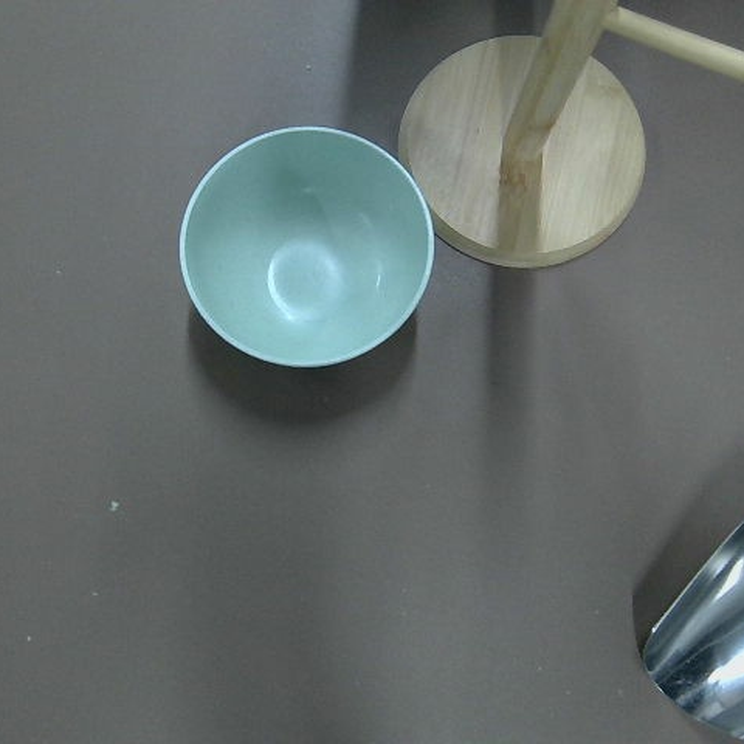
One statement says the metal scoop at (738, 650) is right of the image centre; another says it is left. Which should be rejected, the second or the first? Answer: the second
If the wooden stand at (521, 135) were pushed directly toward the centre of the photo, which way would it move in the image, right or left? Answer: left
